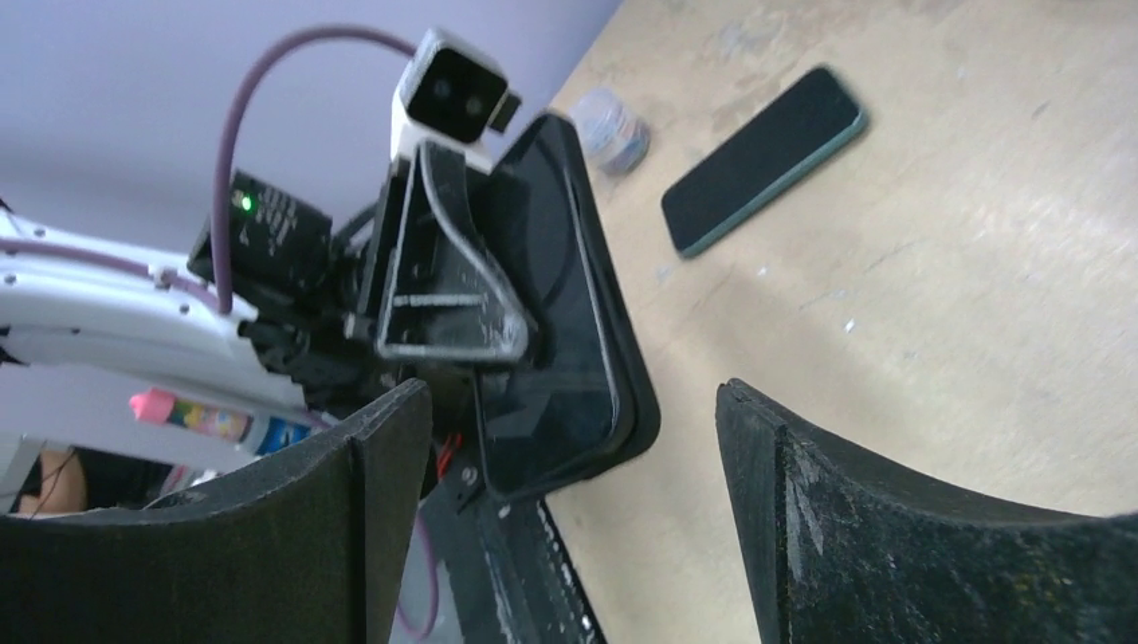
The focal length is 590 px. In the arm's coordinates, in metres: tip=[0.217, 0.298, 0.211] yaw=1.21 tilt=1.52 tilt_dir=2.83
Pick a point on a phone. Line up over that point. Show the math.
Phone: pixel (812, 121)
Spot straight below the gripper: (879, 537)
Gap right in the picture ≈ 0.038 m, after correcting for the viewing angle (in raw pixels, the point is left of the landing spot)
Gap up in the picture ≈ 0.247 m
Picture right, in the arm's axes = (cos(yaw), sin(yaw)) = (cos(1.21), sin(1.21)) = (0.353, 0.936)
Picture up, in the arm's axes = (-sin(yaw), cos(yaw)) = (-0.936, 0.353)
Move = gap right × picture right + gap up × picture up = 0.038 × (0.353, 0.936) + 0.247 × (-0.936, 0.353) = (-0.218, 0.123) m
Target = tip + move = (0.217, 0.298) + (-0.218, 0.123) = (-0.001, 0.421) m
Length of the move = √((-0.218)² + 0.123²) = 0.250 m
Lined up before the move (within 0.02 m)? 0.250 ≥ 0.02, so no
